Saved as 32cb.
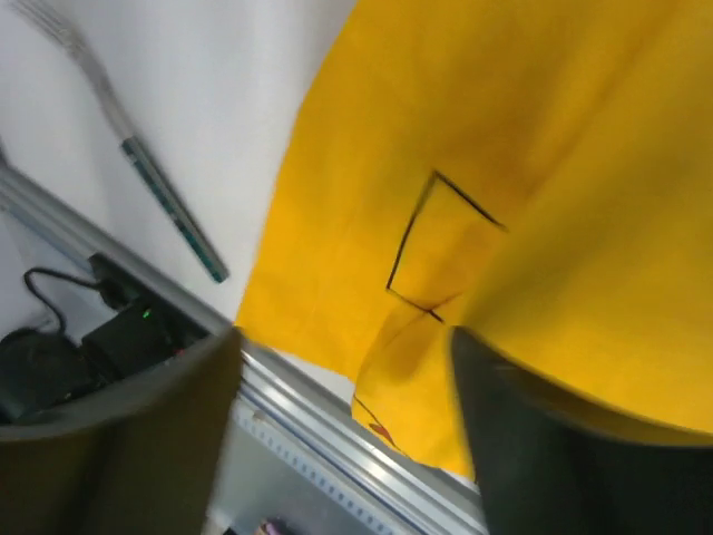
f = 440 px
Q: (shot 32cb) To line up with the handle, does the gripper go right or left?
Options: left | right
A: left
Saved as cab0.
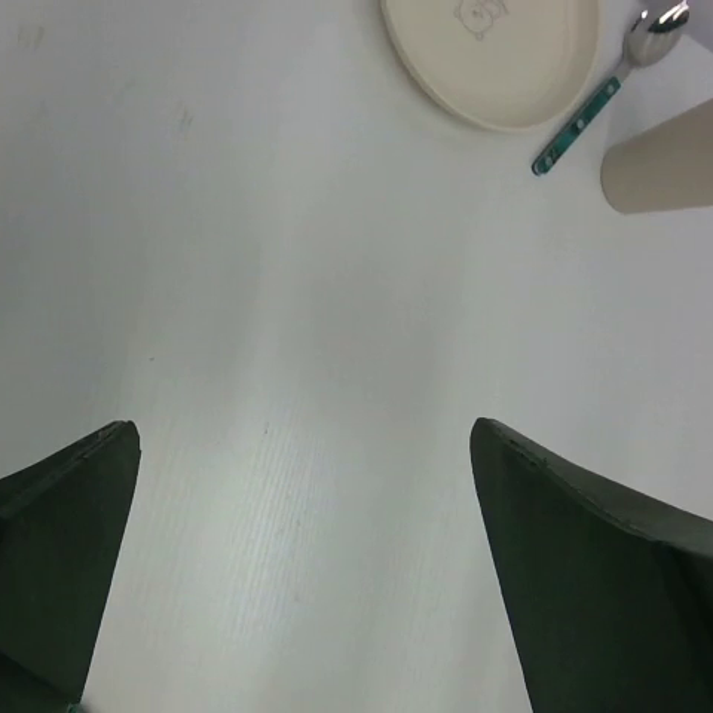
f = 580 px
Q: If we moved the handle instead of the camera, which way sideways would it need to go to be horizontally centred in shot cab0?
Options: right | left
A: left
